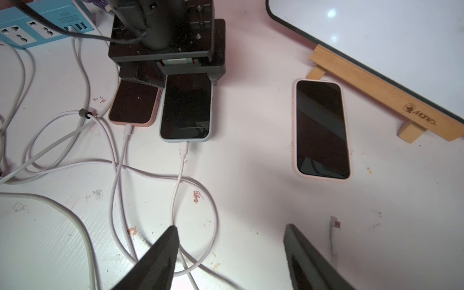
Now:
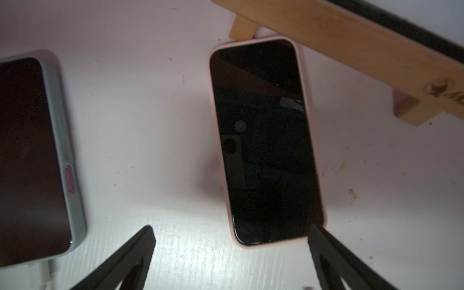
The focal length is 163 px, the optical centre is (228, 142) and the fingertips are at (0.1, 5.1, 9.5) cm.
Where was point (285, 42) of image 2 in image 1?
[336, 85]
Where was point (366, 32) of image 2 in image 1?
[375, 79]
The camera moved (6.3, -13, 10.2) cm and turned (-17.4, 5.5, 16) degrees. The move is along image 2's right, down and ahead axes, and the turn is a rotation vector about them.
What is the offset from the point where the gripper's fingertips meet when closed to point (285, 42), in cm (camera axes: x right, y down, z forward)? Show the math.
Same point in image 1: (336, 85)
Lens distortion: small
Without the rotation = (336, 85) rotated by (17.4, -5.5, -16) degrees = (304, -5)
Parallax in y = -5 − 42 = -47 px
Pixels from centre = -5 − 142 = -147 px
Depth = (focal length × move down − pixels from centre × move ahead) ÷ parallax = (163 × (-13) − (-147) × 10.2) ÷ (-47) = (-2119 − (-1499.4)) ÷ (-47) = -619.6 ÷ (-47) = 13.2 cm
Right of the camera ≈ 4.6 cm
Down from the camera ≈ -7.5 cm
Offset = (right, down, depth) − fingertips = (4.6, -7.5, 13.2) − (0.1, 5.1, 9.5) = (4.5, -12.6, 3.7) cm
Is that point where the fingertips would close? no
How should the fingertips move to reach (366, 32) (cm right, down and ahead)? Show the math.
Same point in image 1: (375, 79)
Lens distortion: small
Without the rotation = (375, 79) rotated by (17.4, -5.5, -16) degrees = (345, -24)
Parallax in y = -24 − 32 = -56 px
Pixels from centre = -24 − 142 = -166 px
Depth = (focal length × move down − pixels from centre × move ahead) ÷ parallax = (163 × (-13) − (-166) × 10.2) ÷ (-56) = (-2119 − (-1693.2)) ÷ (-56) = -425.8 ÷ (-56) = 7.6 cm
Right of the camera ≈ 6.4 cm
Down from the camera ≈ -4.8 cm
Offset = (right, down, depth) − fingertips = (6.4, -4.8, 7.6) − (0.1, 5.1, 9.5) = (6.3, -9.9, -1.9) cm
Is that point where the fingertips would close? no
